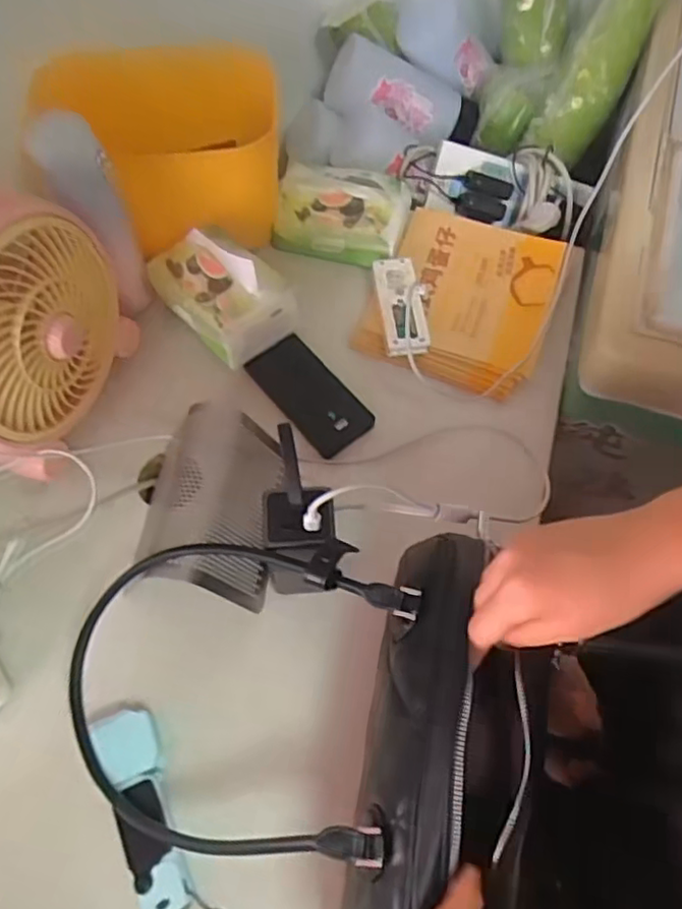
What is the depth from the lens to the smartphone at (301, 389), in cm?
67.0
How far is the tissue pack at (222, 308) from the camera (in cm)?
67.7
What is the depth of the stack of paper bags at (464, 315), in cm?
72.5
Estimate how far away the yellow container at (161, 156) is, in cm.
73.2
